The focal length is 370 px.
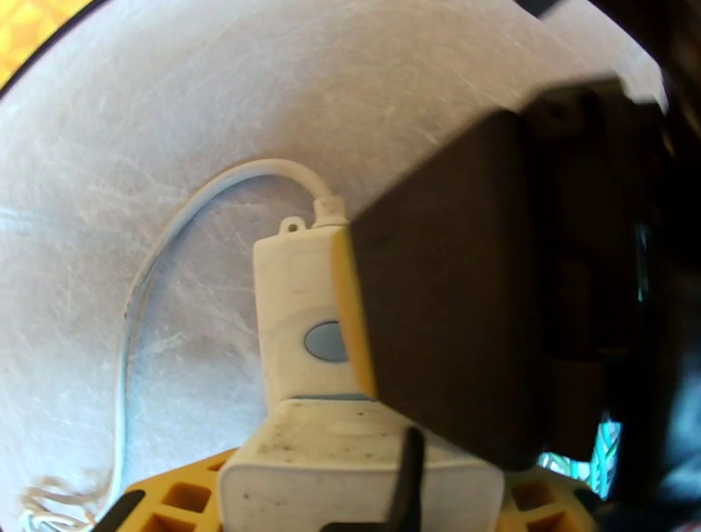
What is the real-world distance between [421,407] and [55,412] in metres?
0.23

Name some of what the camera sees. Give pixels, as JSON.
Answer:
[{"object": "switch", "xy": [324, 340]}, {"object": "white power strip", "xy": [294, 297]}]

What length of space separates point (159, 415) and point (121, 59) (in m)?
0.20

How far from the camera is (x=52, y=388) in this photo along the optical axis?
0.520 feet

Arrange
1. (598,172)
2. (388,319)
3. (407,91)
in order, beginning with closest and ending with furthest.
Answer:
1. (598,172)
2. (388,319)
3. (407,91)

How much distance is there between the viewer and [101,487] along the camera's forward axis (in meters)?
0.16

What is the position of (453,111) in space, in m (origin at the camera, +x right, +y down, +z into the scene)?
(0.045, -0.074, 0.143)

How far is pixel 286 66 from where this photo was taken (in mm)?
147

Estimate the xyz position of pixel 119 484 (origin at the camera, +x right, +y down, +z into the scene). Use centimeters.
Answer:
(-13.6, 11.9, 15.6)

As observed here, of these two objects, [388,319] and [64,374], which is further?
[64,374]

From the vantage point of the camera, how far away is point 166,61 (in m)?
0.15

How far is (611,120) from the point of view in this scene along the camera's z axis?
0.130ft

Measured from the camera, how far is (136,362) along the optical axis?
0.15 metres

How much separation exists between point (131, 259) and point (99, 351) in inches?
2.10

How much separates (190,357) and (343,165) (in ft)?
0.35

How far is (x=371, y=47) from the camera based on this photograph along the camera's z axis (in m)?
0.14

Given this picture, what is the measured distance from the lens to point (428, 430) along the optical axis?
0.207ft

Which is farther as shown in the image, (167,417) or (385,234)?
(167,417)
